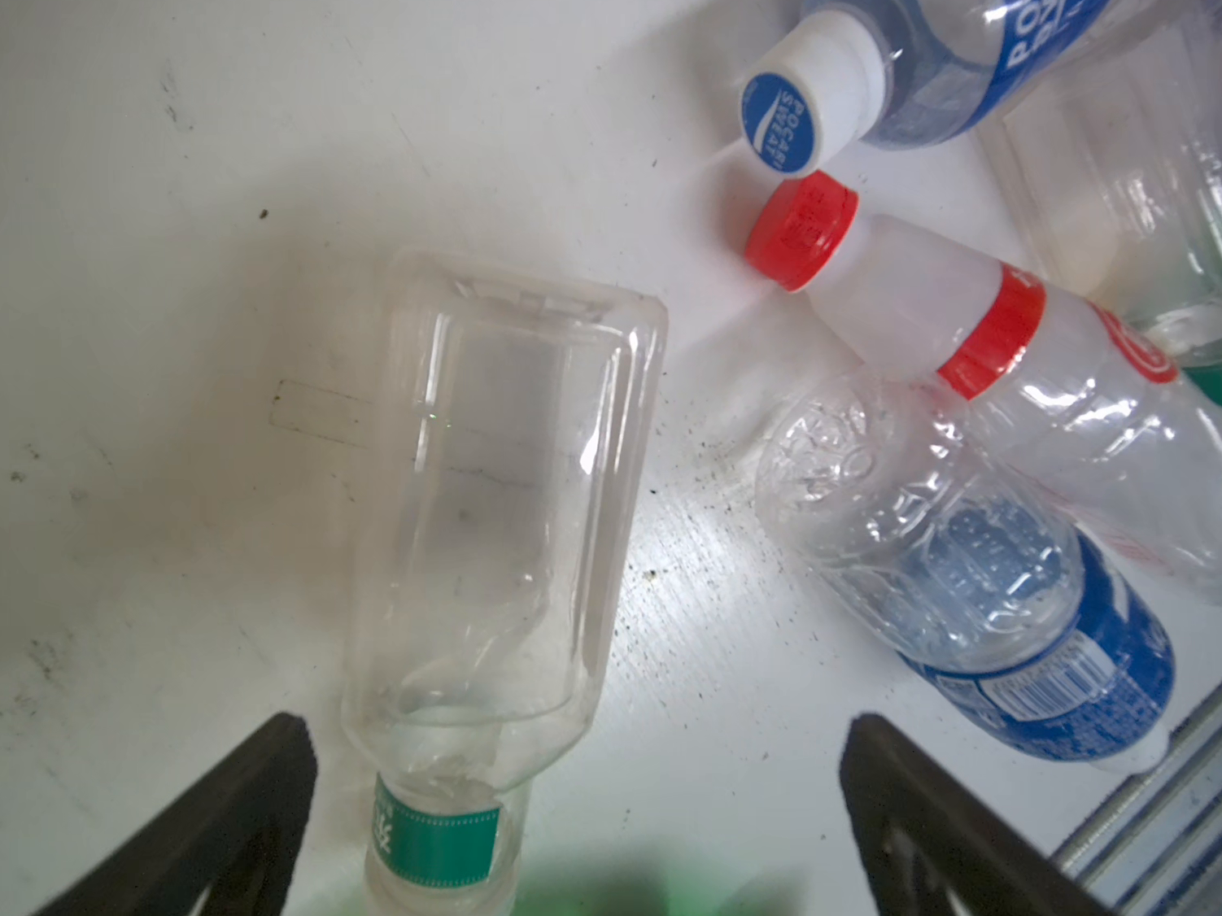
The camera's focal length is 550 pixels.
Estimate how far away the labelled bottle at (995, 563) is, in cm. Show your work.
True span ≈ 5.6 cm
Opposite edges: (905, 659), (1049, 507)
Span in pixels = sqrt((1049 - 905)^2 + (659 - 507)^2) = 209 px
Depth = focal length * true span / span in pixels = 550 * 5.6 / 209 = 14.7 cm
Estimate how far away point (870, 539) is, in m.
0.137
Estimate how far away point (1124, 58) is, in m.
0.159
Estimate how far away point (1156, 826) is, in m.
0.253
